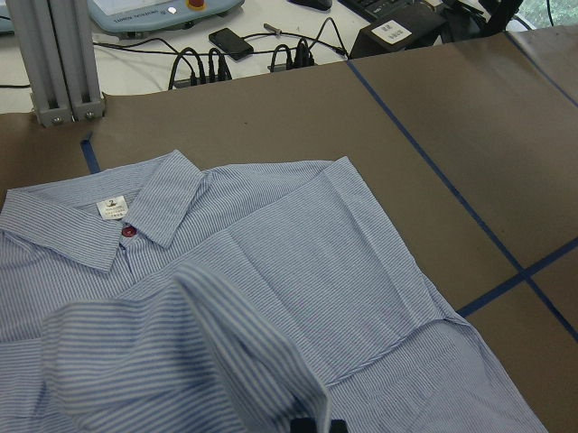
The lifted sleeve near (181, 351) lies at a distance from the surface at (471, 39) of about 85.9cm.
The depth of the lifted sleeve near (181, 351) is 23.3cm.
The distance from the camera to the surface at (383, 81) is 64.6cm.
Straight-line distance, the collar near (114, 207) to the surface at (192, 239): 8.4cm.
The camera's distance to the surface at (65, 319) comes out to 23.7cm.
